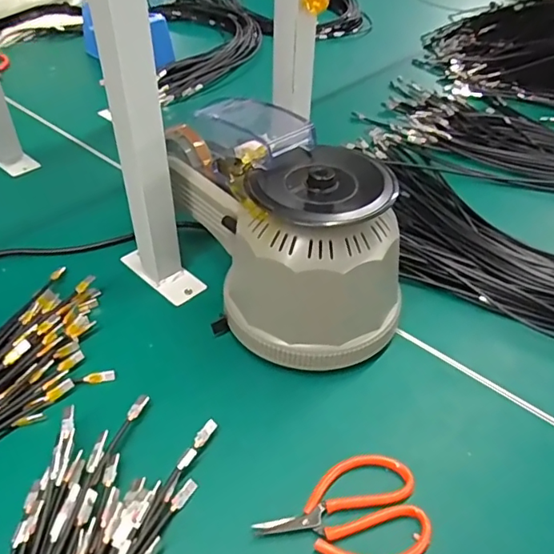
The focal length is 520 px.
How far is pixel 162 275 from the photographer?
520mm

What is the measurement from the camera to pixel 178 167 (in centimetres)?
50.0

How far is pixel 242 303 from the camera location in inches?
17.76

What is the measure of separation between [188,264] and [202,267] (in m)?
0.017

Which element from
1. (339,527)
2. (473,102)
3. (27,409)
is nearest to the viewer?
(339,527)

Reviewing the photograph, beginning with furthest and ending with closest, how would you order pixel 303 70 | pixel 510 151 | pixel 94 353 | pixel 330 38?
pixel 330 38
pixel 510 151
pixel 303 70
pixel 94 353

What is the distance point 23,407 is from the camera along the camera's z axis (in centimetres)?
41.2

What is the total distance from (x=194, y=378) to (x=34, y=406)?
12.7 cm

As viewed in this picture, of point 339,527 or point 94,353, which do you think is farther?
point 94,353

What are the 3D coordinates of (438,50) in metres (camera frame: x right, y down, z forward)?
(0.330, -0.462, 1.066)

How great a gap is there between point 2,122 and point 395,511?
65.0cm

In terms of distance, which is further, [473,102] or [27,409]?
[473,102]

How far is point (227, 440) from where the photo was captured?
393mm

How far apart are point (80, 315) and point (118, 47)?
0.773ft

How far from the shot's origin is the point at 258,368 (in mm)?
442

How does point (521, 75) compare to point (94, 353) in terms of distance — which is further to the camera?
point (521, 75)

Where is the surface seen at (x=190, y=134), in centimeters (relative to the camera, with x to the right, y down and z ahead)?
(-8.7, -14.3, 52.5)

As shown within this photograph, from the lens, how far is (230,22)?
1138 mm

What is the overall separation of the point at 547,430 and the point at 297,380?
202 mm

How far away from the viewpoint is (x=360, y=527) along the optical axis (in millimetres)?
350

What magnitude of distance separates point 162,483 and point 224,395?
8.8cm

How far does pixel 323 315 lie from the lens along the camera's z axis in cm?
43.2

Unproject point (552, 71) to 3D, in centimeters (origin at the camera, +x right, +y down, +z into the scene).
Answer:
(46.7, -34.8, 88.3)
